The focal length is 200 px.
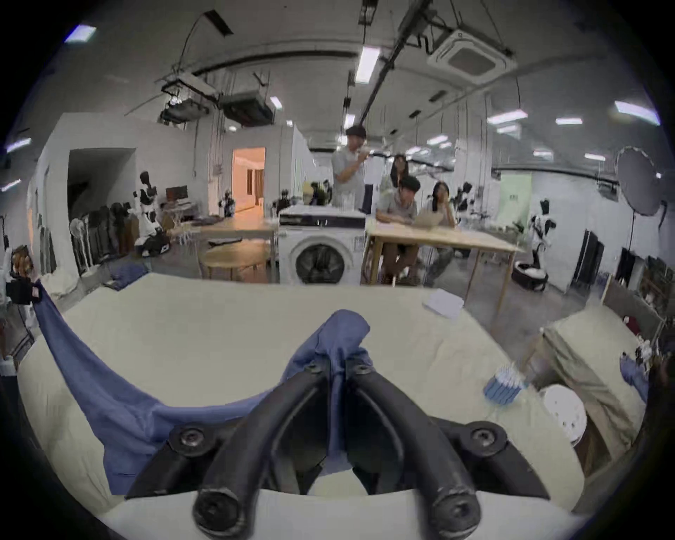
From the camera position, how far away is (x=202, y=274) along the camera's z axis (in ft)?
5.433

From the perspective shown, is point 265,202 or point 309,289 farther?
point 265,202

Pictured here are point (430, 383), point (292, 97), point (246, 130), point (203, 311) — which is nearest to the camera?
point (430, 383)

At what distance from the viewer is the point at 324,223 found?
1267mm

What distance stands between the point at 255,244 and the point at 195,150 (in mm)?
5161

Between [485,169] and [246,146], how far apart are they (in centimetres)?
754.6

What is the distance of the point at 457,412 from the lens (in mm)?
334

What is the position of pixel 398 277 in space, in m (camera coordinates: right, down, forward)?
(0.675, 0.079, 2.158)

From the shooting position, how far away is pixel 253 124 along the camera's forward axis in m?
4.662

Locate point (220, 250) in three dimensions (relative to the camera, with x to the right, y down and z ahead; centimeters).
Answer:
(-115.2, -19.4, 176.1)

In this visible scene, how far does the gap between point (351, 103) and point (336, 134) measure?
1.525 meters

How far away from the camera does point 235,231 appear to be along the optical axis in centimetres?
130.4

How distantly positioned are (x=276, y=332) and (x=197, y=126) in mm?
6831

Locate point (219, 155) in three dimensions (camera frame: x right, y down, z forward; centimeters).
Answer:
(-368.2, -355.7, 486.2)

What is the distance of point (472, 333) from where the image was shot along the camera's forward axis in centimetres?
61.7

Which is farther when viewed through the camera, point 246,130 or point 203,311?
point 246,130

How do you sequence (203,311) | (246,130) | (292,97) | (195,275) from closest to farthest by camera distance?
(203,311) < (195,275) < (246,130) < (292,97)

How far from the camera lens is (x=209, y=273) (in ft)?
4.890

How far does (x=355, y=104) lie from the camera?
640.6cm

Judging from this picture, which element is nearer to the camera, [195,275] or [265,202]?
[195,275]

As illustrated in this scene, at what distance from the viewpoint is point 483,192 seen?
16.107 ft

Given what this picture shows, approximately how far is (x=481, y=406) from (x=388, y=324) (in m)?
0.409

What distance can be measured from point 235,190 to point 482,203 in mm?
8033
